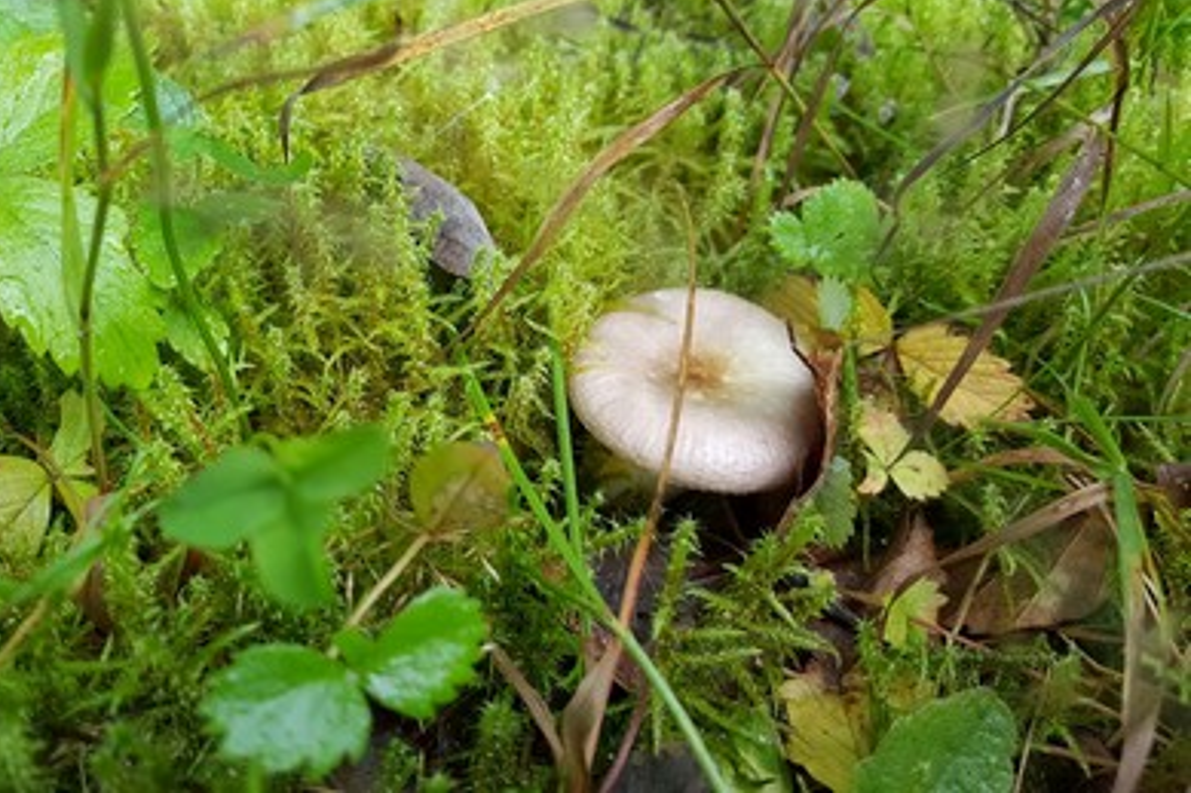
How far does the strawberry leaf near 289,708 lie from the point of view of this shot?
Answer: Approximately 24.3 centimeters.
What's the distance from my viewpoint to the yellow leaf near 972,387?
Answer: About 33.6 centimeters from the camera.
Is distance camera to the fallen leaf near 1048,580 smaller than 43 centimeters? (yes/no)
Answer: Yes
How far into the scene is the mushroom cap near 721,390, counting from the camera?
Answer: 33.0 centimeters or so.
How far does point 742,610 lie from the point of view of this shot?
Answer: Close to 30.7 centimeters.
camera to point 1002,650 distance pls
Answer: The depth is 31.1 centimeters.
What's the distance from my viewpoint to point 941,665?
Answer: Depth: 30.5 centimeters.
